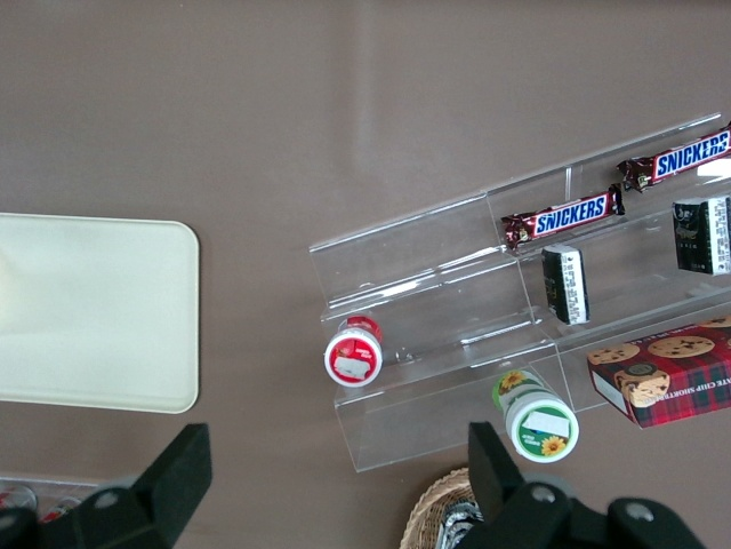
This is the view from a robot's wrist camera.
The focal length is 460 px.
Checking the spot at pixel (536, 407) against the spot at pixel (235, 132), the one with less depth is the spot at pixel (536, 407).
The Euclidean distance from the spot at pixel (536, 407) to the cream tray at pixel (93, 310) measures 575 mm.
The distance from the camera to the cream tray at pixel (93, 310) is 619 mm.
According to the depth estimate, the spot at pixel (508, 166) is 562 mm from the camera.
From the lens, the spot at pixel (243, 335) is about 607 mm away.
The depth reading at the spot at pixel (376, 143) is 566 mm.
